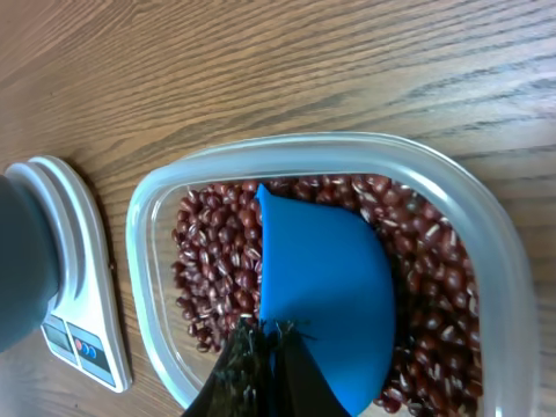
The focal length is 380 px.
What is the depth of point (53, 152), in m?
0.369
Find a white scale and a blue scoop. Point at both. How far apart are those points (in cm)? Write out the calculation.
White scale: pixel (80, 328), depth ≈ 35.6 cm
Blue scoop: pixel (328, 285), depth ≈ 11.3 cm
Gap across the image ≈ 22.3 cm
Depth gap = 35.6 - 11.3 = 24.3 cm
Total distance = √(gap across the image² + depth gap²) = √(22.3² + 24.3²) = 33.0 cm
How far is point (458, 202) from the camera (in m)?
0.090
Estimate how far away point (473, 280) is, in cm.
11.5
